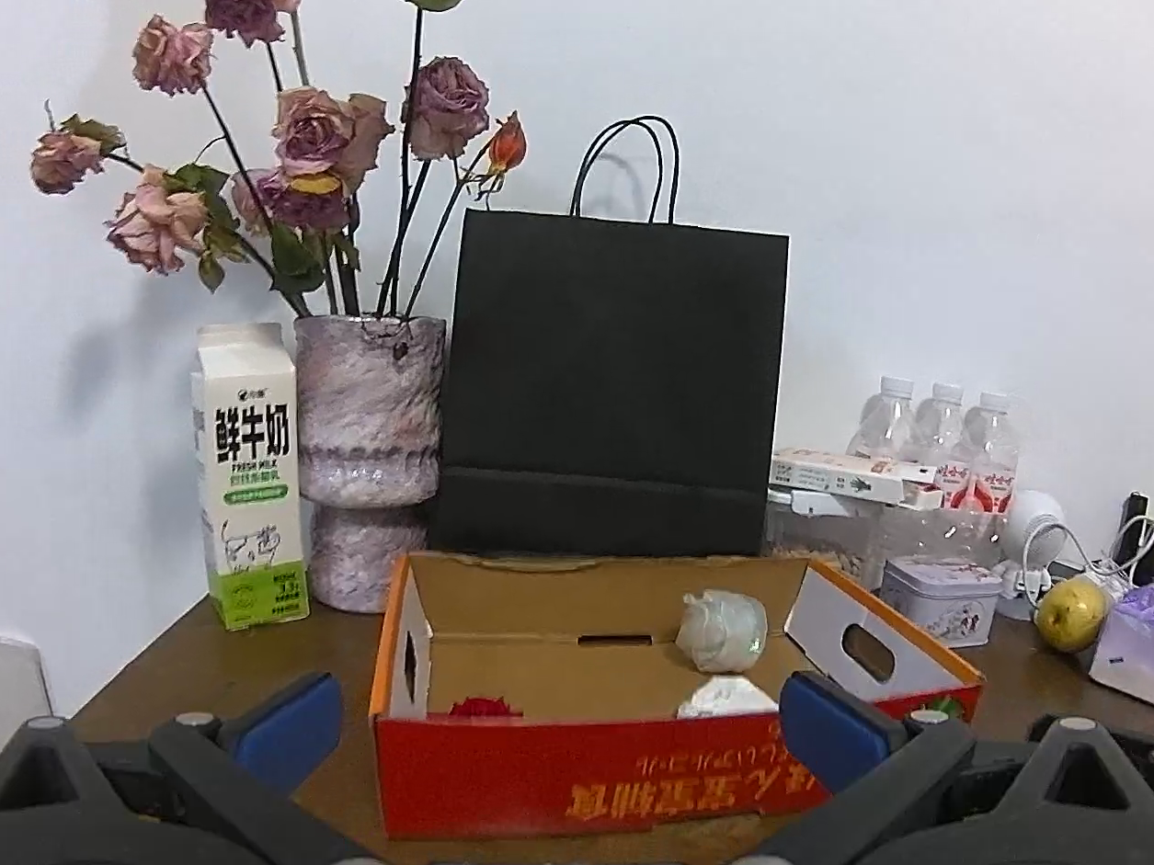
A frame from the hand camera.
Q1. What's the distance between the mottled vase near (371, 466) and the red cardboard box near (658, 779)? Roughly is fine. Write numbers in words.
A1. Three hundred twenty-six millimetres.

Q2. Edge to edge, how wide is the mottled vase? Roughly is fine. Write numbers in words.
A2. One hundred twelve millimetres.

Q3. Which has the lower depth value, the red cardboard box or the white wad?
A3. The red cardboard box.

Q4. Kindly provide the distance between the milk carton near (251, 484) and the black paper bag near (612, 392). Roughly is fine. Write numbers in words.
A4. Two hundred eighty-four millimetres.

